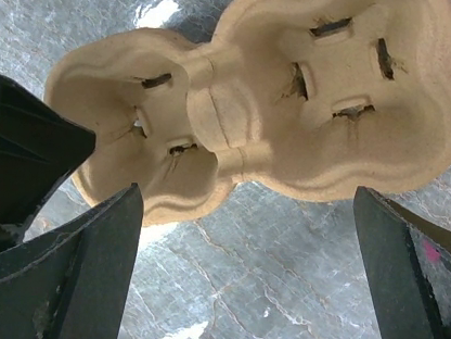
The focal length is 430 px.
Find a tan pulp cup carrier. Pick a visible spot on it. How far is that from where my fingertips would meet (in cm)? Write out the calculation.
Where the fingertips would meet: at (247, 199), depth ≈ 14.9 cm
Tan pulp cup carrier: at (327, 87), depth ≈ 22.5 cm
Forward = object depth - fingertip depth = 22.5 - 14.9 = 7.6 cm
Right of the fingertips ≈ 4.2 cm
Down from the fingertips ≈ -4.9 cm
Distance = sqrt(forward^2 + right^2 + down^2) = sqrt(7.6^2 + 4.2^2 + (-4.9)^2) = 10.0 cm
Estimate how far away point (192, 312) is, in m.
0.340
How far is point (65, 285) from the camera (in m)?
0.089
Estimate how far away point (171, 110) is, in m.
0.259
